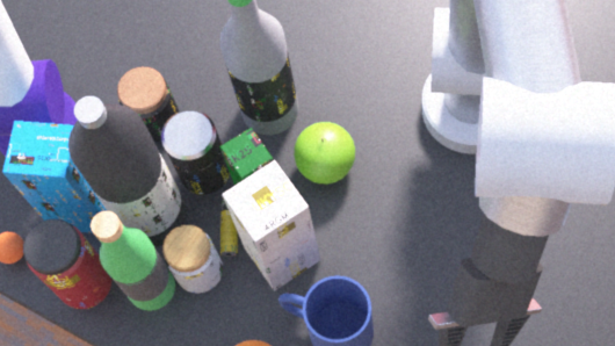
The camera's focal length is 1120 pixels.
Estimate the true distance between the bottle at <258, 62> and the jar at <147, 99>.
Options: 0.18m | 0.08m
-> 0.18m
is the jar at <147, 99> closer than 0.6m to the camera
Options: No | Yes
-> No
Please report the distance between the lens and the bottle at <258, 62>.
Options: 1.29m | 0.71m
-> 1.29m
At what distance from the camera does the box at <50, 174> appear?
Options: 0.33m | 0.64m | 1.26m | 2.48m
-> 1.26m
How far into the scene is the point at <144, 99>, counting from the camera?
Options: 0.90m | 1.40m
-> 1.40m
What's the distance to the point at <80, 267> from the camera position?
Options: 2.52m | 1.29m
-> 1.29m
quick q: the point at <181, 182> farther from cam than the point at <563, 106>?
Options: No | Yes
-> Yes
